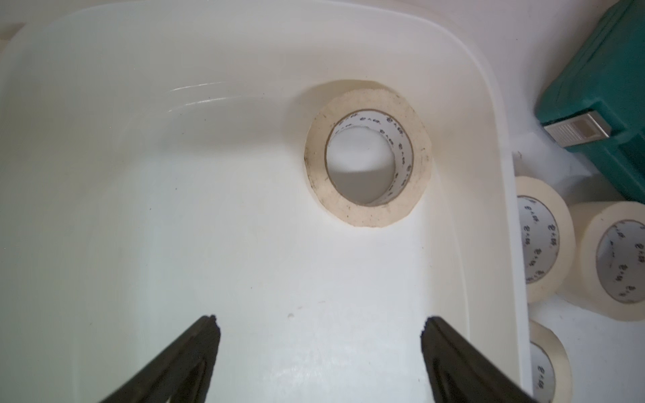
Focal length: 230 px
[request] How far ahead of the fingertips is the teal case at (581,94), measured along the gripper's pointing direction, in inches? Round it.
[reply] 7 inches
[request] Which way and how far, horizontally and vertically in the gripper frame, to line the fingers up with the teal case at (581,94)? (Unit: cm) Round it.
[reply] 25 centimeters right, 8 centimeters up
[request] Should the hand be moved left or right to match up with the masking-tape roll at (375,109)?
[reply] right
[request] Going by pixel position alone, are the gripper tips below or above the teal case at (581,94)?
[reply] below
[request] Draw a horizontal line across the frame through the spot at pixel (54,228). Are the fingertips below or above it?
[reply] below
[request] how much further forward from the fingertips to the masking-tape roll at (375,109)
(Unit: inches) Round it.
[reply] 6 inches
